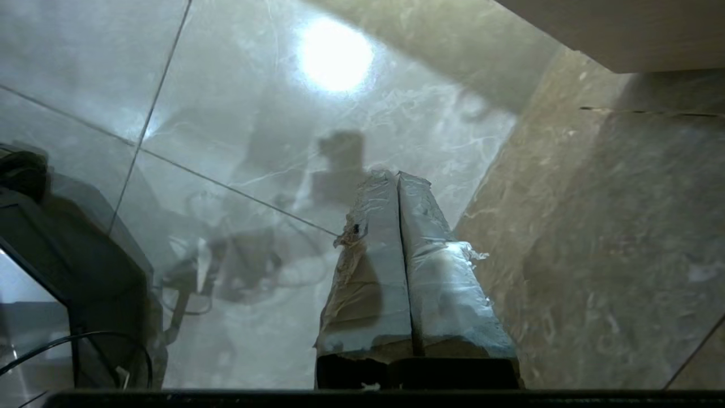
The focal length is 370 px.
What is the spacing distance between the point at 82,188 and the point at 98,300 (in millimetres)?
228

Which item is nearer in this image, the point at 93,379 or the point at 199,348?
the point at 93,379

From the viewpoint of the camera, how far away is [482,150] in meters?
0.645

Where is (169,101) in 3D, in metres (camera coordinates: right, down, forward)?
(-0.314, -0.169, 0.590)

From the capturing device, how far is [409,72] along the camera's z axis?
60.3 cm

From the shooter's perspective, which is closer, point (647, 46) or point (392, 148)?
point (647, 46)

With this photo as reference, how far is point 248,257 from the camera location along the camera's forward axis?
0.674 meters

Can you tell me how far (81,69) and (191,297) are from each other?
1.382 feet

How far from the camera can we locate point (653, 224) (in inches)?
12.69

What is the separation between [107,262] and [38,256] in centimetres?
13.1

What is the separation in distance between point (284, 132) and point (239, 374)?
50.3 cm

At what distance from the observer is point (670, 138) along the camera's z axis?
13.44 inches

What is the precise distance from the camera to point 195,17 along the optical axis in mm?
560

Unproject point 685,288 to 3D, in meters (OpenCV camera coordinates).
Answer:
(0.246, 0.063, 0.276)

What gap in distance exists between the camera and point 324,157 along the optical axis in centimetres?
63.1

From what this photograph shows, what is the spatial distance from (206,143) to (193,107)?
60mm

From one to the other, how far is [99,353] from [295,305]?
312 millimetres

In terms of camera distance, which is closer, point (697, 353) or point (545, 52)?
point (697, 353)

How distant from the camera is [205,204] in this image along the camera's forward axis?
64.1 centimetres

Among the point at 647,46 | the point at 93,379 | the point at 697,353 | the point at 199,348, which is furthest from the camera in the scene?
the point at 199,348

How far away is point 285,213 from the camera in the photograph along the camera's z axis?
65.4cm

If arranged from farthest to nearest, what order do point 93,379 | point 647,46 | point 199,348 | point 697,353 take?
point 199,348 > point 93,379 > point 647,46 > point 697,353

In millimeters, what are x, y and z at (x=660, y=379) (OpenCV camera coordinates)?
(220, 129, 269)
